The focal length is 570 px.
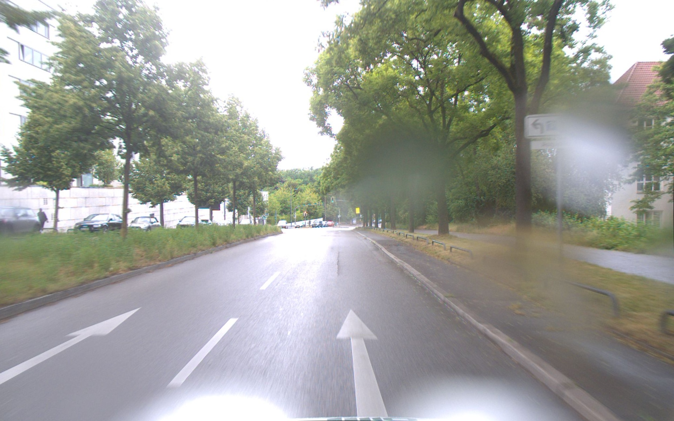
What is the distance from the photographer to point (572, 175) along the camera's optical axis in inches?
1275

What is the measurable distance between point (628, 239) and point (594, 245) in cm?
155

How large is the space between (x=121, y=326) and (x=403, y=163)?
18.3m

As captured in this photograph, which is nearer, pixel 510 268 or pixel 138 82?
pixel 510 268

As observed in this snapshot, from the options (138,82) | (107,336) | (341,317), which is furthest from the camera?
(138,82)

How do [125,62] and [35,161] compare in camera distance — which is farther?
[35,161]

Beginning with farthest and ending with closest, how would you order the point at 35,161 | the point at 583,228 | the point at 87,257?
the point at 35,161 → the point at 583,228 → the point at 87,257

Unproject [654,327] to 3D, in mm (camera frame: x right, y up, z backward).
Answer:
(3489, -1290, -6341)

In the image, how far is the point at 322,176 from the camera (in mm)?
72098

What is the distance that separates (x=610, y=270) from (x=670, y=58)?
4.30 meters

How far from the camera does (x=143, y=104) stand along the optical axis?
54.4 ft

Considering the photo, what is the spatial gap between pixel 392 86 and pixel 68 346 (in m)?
20.1

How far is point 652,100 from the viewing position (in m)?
45.3

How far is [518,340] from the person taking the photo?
619 centimetres

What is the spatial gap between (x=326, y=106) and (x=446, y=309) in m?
15.3

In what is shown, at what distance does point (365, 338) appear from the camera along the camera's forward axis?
682cm

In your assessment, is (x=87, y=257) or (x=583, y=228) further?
(x=583, y=228)

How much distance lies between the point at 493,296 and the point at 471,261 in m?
4.80

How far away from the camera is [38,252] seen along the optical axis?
11672 millimetres

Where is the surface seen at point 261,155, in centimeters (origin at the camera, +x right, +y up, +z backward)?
(-490, 295, -3439)

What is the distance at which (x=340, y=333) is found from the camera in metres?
6.98

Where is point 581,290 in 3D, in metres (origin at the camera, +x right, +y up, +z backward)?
(3.83, -1.27, -9.07)

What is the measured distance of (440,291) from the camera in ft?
33.8
